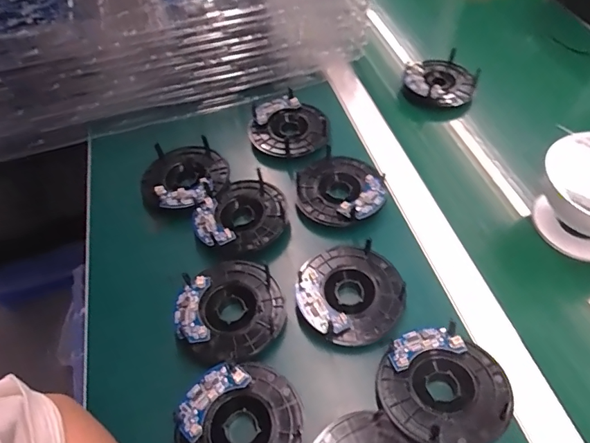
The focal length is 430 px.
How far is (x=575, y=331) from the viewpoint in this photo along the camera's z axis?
1.499ft

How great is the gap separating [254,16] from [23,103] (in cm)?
30.3

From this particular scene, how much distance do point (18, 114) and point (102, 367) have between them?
0.340 meters

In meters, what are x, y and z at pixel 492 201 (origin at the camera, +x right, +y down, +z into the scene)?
(0.249, -0.026, 0.538)

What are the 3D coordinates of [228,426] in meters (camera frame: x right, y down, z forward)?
(-0.054, 0.167, 0.347)

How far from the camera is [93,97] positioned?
1.748 ft

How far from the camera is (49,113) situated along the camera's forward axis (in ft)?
1.759

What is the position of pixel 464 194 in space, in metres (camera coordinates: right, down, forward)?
(0.219, -0.035, 0.551)

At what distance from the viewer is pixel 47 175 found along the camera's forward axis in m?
1.171

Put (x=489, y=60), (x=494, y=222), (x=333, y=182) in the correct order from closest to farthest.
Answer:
(x=333, y=182), (x=494, y=222), (x=489, y=60)

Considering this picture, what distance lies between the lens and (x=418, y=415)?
1.091ft

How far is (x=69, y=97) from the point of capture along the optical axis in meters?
0.529

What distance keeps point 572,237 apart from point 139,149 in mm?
536

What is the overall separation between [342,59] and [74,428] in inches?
21.35

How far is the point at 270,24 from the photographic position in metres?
0.547

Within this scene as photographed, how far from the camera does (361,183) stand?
48.5cm

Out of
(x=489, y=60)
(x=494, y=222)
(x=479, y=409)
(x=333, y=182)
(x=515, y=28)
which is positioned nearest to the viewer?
(x=479, y=409)

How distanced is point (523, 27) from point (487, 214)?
1.539 feet

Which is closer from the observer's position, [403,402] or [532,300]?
[403,402]

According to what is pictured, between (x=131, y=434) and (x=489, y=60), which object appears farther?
(x=489, y=60)

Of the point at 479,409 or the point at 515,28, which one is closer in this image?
the point at 479,409

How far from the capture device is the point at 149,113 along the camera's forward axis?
56.9 centimetres

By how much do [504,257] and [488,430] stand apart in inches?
10.47
